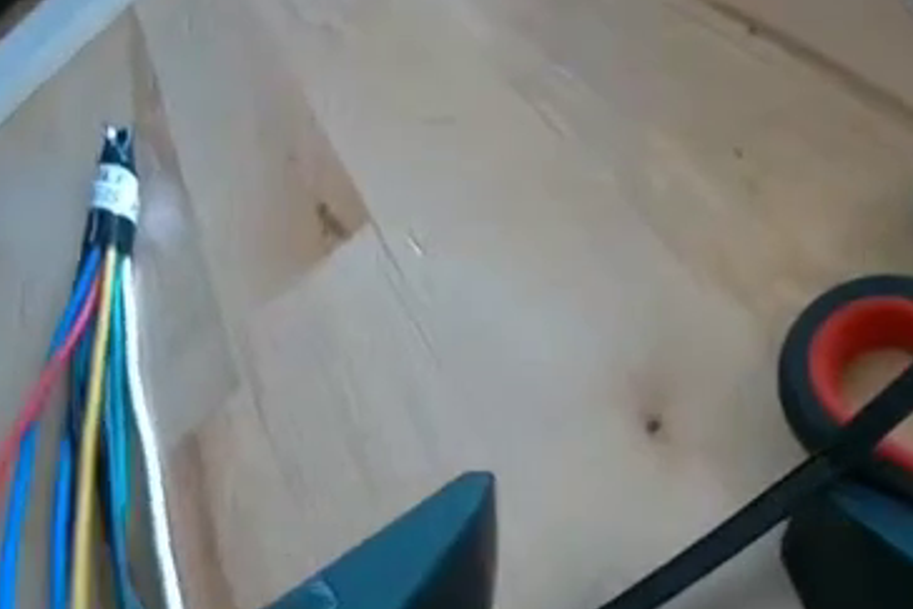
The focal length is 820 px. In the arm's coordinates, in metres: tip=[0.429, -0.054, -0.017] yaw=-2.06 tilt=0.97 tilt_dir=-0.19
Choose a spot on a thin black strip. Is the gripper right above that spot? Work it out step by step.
Thin black strip: at (786, 510)
Where the gripper would land: (661, 512)
Error right in the picture ~ 0.018 m
Error up in the picture ~ -0.006 m
Picture right, in the arm's axes = (cos(yaw), sin(yaw)) = (cos(-2.06), sin(-2.06)) = (-0.470, -0.883)
Picture up, in the arm's axes = (-sin(yaw), cos(yaw)) = (0.883, -0.470)
Move = error right * picture right + error up * picture up = 0.018 * (-0.470, -0.883) + (-0.006) * (0.883, -0.470) = (-0.014, -0.013) m
New position = tip + move = (0.429, -0.054) + (-0.014, -0.013) = (0.415, -0.067) m
Distance to move = sqrt((-0.014)**2 + (-0.013)**2) = 0.019 m
Lined up (within 0.02 m)? 0.019 < 0.02, so yes
